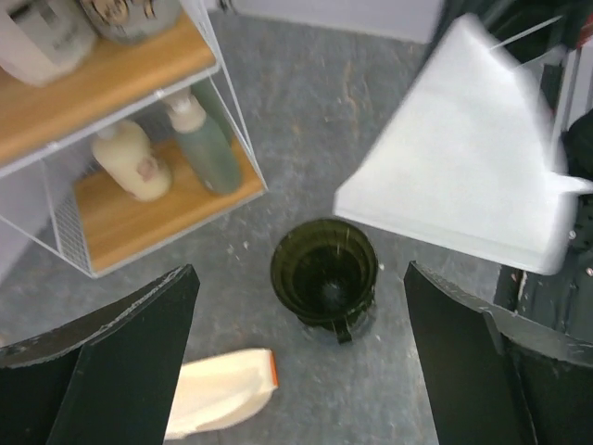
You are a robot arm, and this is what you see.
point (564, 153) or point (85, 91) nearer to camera point (85, 91)
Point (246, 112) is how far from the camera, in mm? 738 mm
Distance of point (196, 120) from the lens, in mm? 522 mm
